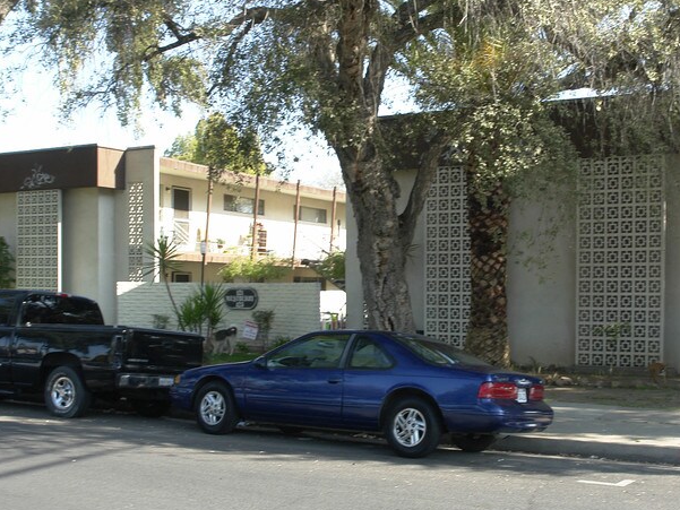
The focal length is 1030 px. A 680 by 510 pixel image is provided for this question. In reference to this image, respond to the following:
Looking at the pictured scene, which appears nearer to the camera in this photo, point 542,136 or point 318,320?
point 542,136

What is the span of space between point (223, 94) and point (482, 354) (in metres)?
6.78

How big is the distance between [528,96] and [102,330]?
720cm

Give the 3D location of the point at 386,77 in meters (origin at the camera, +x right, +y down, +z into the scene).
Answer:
(0.78, -3.00, 17.29)

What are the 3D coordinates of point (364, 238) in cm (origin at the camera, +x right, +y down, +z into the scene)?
(41, -28, 1692)

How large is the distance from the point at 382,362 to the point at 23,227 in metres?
22.7

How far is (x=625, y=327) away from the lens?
20.0 m

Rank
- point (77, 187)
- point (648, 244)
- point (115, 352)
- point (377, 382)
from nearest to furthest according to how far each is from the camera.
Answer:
1. point (377, 382)
2. point (115, 352)
3. point (648, 244)
4. point (77, 187)

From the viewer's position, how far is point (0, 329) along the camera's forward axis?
50.8 ft

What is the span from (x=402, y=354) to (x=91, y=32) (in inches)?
310

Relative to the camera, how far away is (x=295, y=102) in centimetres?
1568

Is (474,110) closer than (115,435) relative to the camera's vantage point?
No

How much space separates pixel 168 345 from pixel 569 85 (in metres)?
7.57

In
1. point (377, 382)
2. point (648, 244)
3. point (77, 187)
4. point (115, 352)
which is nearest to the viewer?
point (377, 382)

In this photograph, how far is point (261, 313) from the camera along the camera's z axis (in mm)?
23673

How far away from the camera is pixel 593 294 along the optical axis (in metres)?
20.7

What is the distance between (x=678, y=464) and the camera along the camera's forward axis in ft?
38.7

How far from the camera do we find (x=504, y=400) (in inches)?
446

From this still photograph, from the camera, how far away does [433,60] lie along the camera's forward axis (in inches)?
651

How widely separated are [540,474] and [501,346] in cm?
850

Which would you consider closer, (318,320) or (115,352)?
(115,352)

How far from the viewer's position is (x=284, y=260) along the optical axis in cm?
3623

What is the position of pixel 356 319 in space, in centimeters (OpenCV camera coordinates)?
(38, 143, 2302)
